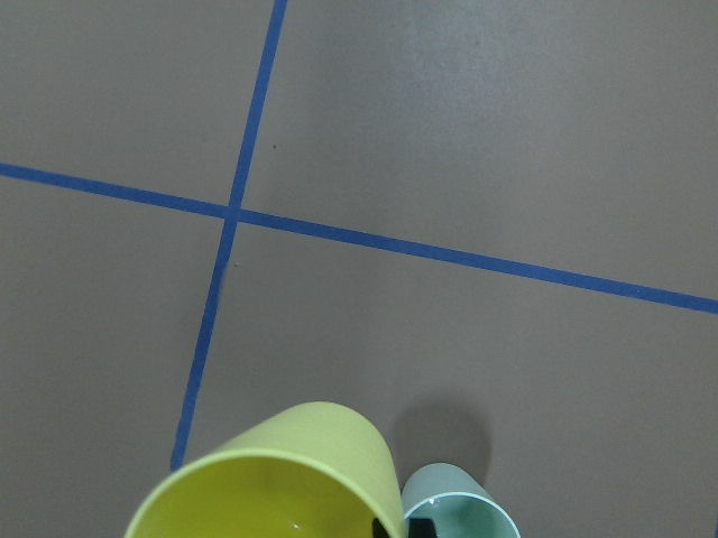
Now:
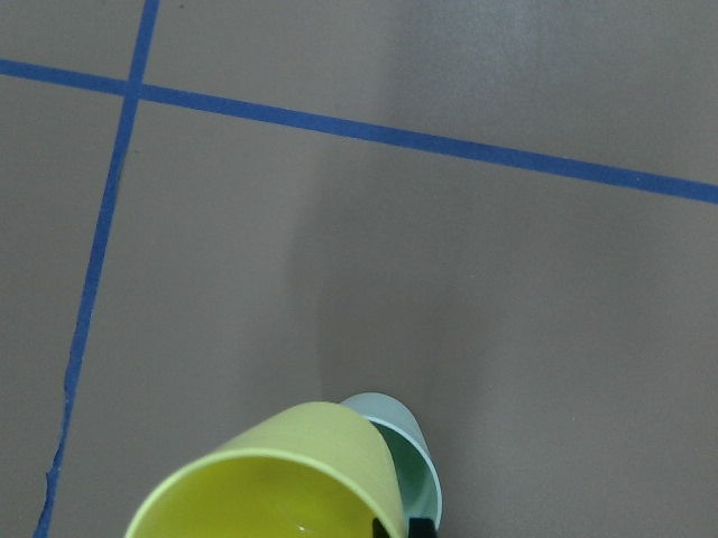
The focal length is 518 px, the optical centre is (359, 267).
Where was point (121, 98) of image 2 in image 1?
[222, 220]
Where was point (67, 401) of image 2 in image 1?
hidden
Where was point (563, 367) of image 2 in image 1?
[586, 436]
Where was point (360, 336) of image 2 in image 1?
[427, 416]
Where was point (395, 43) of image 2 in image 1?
[450, 183]
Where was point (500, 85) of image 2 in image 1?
[532, 218]
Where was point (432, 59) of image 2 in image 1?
[479, 197]
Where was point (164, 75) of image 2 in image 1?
[259, 203]
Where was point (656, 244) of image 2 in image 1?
[652, 340]
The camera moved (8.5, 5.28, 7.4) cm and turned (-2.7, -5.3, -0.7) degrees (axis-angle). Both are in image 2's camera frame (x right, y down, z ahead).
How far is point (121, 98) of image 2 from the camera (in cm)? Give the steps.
In image 1: (222, 220)
Lens distortion: small
Without the rotation = (222, 220) rotated by (2.7, 5.3, 0.7) degrees = (272, 195)
Disparity in x = 272 - 121 = 151 px
Pixels from centre = 272 - 359 = -87 px
Depth = (focal length × move right - pixels from centre × move ahead) / disparity = (518 × 8.5 - (-87) × 7.4) / 151 = (4403 - (-643.8)) / 151 = 5046.8 / 151 = 33.4 cm
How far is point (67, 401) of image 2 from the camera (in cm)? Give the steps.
In image 1: hidden, so can't triangulate
Depth by eye ≈ 33.8 cm
